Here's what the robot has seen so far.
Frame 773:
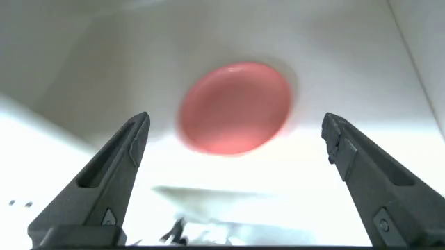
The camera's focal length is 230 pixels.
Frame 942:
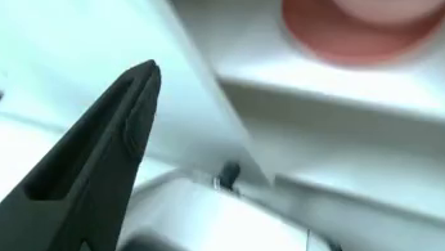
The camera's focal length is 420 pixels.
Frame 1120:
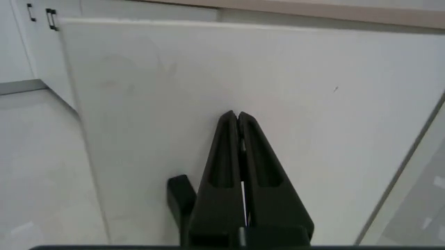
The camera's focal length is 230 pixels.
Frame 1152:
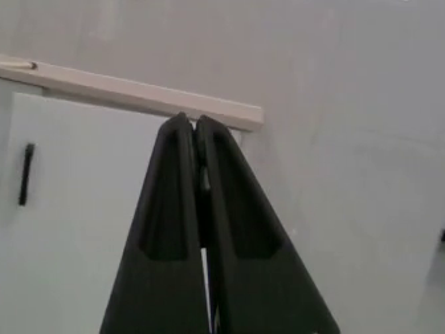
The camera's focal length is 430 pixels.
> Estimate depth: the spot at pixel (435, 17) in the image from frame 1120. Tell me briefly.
Maybe 259 millimeters.
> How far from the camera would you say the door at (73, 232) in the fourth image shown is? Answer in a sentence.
The door at (73, 232) in the fourth image shown sits about 835 millimeters away.
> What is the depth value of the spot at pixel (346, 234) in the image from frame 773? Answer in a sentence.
It's roughly 231 millimeters from the lens.
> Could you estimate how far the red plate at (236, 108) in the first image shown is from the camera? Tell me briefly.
329 millimeters, roughly.
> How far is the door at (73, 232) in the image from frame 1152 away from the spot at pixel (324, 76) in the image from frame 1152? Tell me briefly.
Around 868 millimeters.
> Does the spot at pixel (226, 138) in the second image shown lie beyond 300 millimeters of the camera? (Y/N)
Y
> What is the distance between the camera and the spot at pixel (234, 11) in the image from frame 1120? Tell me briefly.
458 millimeters, roughly.
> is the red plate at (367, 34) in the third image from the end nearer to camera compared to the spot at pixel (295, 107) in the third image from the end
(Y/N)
Y
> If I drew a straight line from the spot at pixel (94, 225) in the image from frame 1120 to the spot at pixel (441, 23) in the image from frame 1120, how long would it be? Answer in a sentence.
I get 1023 millimeters.
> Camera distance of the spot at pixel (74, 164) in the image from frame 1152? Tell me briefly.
About 809 millimeters from the camera.
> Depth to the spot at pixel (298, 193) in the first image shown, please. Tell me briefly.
Around 256 millimeters.
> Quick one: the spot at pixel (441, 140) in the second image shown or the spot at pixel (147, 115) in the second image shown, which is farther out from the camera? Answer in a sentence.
The spot at pixel (441, 140) in the second image shown is more distant.
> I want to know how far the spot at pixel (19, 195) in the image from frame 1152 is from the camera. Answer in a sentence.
The spot at pixel (19, 195) in the image from frame 1152 sits about 848 millimeters away.
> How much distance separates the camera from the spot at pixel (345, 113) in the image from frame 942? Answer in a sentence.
I'd say 647 millimeters.
